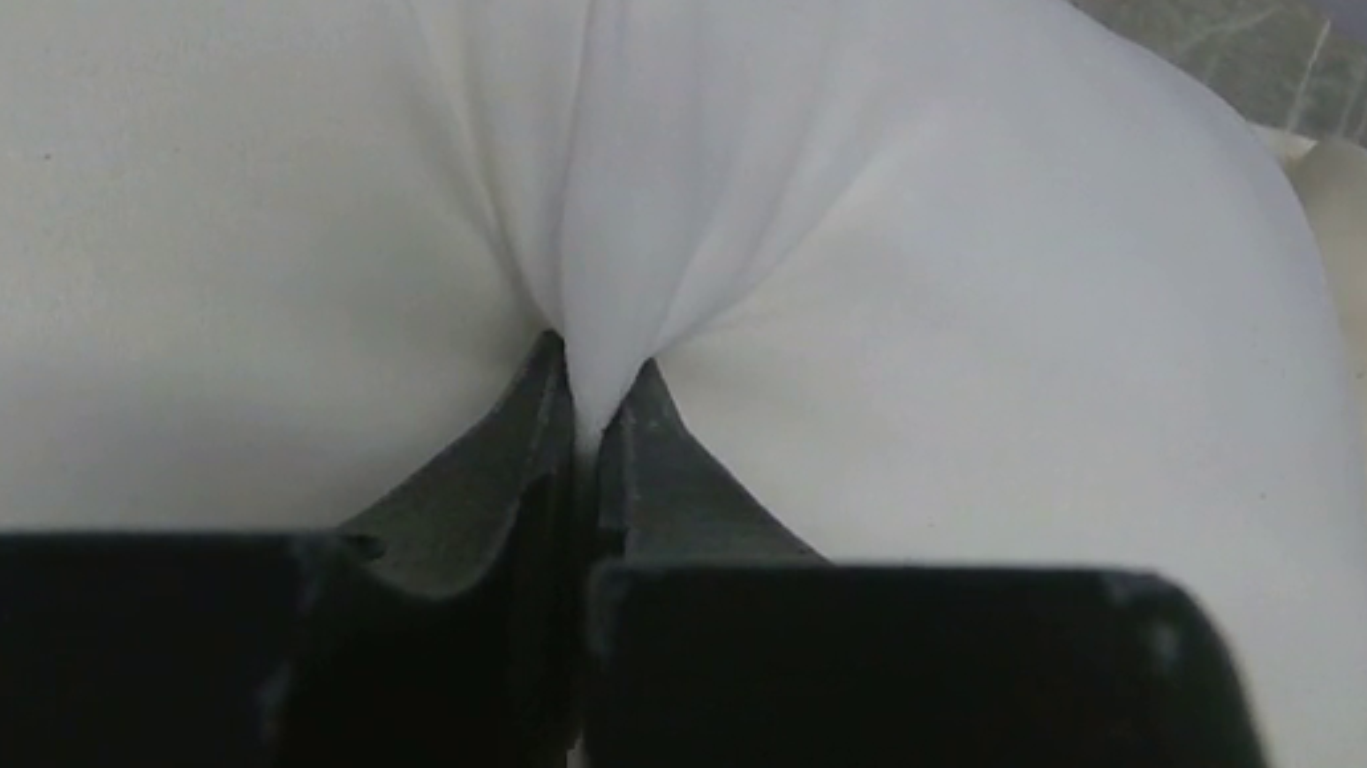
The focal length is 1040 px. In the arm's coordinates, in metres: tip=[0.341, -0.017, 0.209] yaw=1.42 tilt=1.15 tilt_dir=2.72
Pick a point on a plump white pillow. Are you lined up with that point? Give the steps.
Plump white pillow: pixel (292, 38)
Spot straight below the gripper: (498, 372)
Error right in the image ≈ -0.038 m
Error up in the image ≈ 0.056 m
Image right, in the arm's axes = (cos(yaw), sin(yaw)) = (cos(1.42), sin(1.42)) = (0.150, 0.989)
Image up, in the arm's axes = (-sin(yaw), cos(yaw)) = (-0.989, 0.150)
Move = error right × image right + error up × image up = -0.038 × (0.150, 0.989) + 0.056 × (-0.989, 0.150) = (-0.061, -0.029) m
Goal = tip + move = (0.341, -0.017) + (-0.061, -0.029) = (0.280, -0.046) m
Length of the move = √((-0.061)² + (-0.029)²) = 0.068 m
Lined up (within 0.02 m)? 0.068 ≥ 0.02, so no
